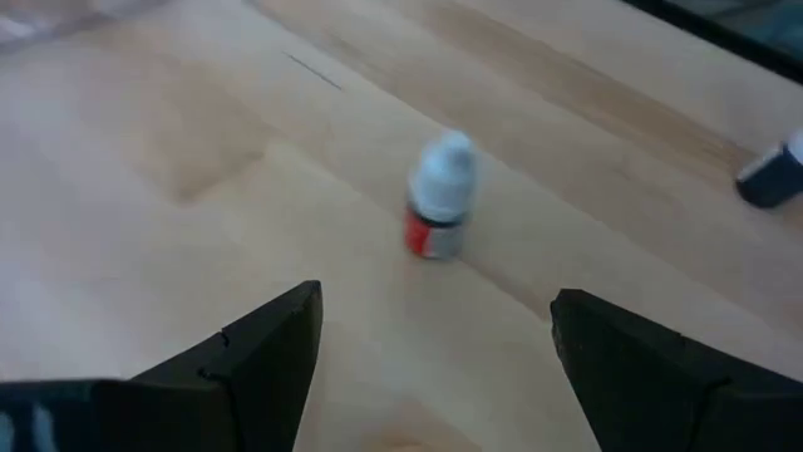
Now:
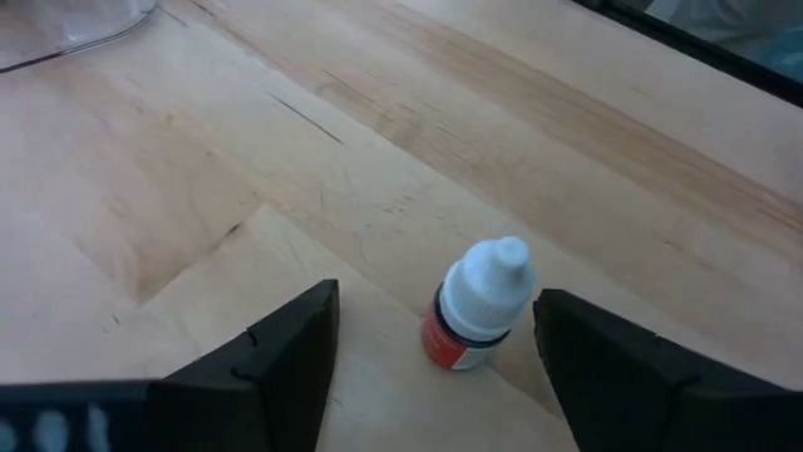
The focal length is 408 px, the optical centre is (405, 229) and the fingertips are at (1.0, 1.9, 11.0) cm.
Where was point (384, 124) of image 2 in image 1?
[379, 76]
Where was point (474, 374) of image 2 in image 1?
[450, 264]
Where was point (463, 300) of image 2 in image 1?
[428, 187]
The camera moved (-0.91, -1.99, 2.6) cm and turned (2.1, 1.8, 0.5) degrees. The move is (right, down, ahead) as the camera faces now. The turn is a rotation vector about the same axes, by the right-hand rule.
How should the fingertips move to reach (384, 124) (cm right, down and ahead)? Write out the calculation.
In image 1: (379, 76)
Lens distortion: small
Corrected for the turn = (379, 76) rotated by (-2.1, -1.8, -0.5) degrees = (365, 93)
Parallax in y = 93 - 124 = -31 px
Pixels from centre = 93 - 229 = -136 px
Depth = (focal length × move down - pixels from centre × move ahead) / parallax = (408 × (-1.99) - (-136) × 2.6) / (-31) = (-811.92 - (-353.6)) / (-31) = -458.32 / (-31) = 14.8 cm
Right of the camera = (x - centre x) × depth / focal length = (384 - 405) × 14.8 / 408 = -0.8 cm
Down from the camera = (y - centre y) × depth / focal length = (124 - 229) × 14.8 / 408 = -3.8 cm
From the fingertips = (right, down, depth) - fingertips = (-0.8, -3.8, 14.8) - (1.0, 1.9, 11.0) = (-1.8, -5.7, 3.8) cm
If I closed now, would that point be between the fingertips? no
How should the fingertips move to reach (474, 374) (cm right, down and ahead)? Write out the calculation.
In image 1: (450, 264)
Lens distortion: small
Corrected for the turn = (450, 264) rotated by (-2.1, -1.8, -0.5) degrees = (438, 279)
Parallax in y = 279 - 374 = -95 px
Pixels from centre = 279 - 229 = 50 px
Depth = (focal length × move down - pixels from centre × move ahead) / parallax = (408 × (-1.99) - 50 × 2.6) / (-95) = (-811.92 - 130) / (-95) = -941.92 / (-95) = 9.9 cm
Right of the camera = (x - centre x) × depth / focal length = (474 - 405) × 9.9 / 408 = 1.7 cm
Down from the camera = (y - centre y) × depth / focal length = (374 - 229) × 9.9 / 408 = 3.5 cm
From the fingertips = (right, down, depth) - fingertips = (1.7, 3.5, 9.9) - (1.0, 1.9, 11.0) = (0.7, 1.6, -1.1) cm
If I closed now, would that point be between the fingertips? maybe
